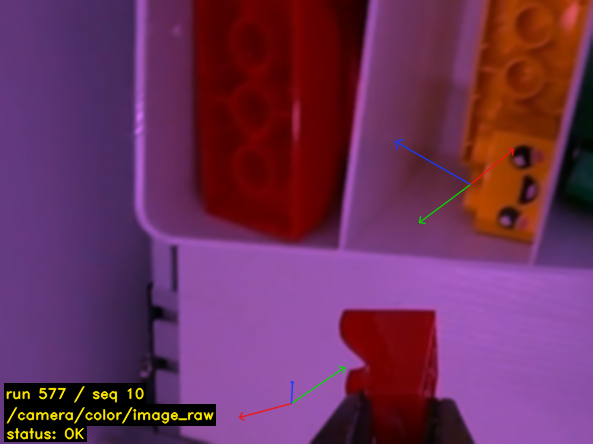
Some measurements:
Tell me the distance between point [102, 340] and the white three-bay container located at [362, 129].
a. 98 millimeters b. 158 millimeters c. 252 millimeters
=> c
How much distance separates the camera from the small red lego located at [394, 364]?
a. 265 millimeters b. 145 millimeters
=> b
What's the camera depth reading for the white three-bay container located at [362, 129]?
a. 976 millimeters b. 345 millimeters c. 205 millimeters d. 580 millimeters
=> c
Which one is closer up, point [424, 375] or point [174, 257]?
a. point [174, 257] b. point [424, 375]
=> b
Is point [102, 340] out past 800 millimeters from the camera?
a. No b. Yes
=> a
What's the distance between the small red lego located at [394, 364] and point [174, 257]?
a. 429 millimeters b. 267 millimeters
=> b
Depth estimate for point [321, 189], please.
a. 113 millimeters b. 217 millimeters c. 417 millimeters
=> b
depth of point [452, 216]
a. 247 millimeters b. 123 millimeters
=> a
